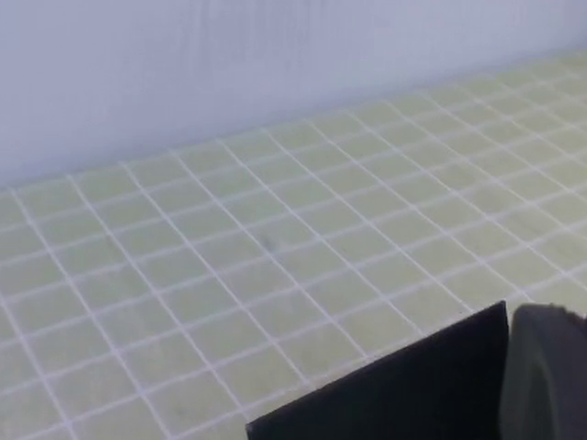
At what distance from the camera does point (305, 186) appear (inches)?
Close to 28.0 inches.
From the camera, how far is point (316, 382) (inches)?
Estimated at 20.6 inches.
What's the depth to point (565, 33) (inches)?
Point (565, 33) sits about 37.9 inches away.
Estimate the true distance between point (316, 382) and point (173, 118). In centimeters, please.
Roughly 30.0 centimeters in a straight line.
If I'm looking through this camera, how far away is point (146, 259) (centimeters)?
Around 61.3 centimeters.
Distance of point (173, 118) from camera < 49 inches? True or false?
True.
